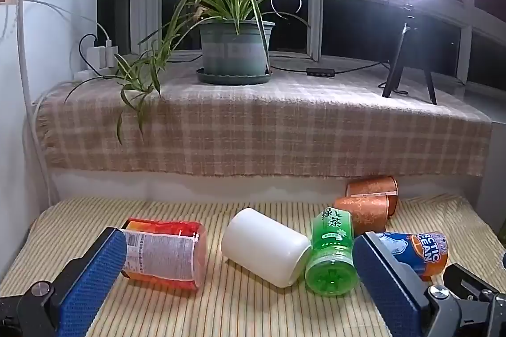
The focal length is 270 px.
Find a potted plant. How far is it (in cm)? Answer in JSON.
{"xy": [234, 31], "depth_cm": 44.7}
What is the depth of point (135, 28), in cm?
98.9
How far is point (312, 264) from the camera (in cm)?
29.0
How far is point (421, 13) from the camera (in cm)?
101.0
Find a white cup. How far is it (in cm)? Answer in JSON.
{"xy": [274, 251], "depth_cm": 29.8}
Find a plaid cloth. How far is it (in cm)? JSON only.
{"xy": [298, 125], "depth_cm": 41.5}
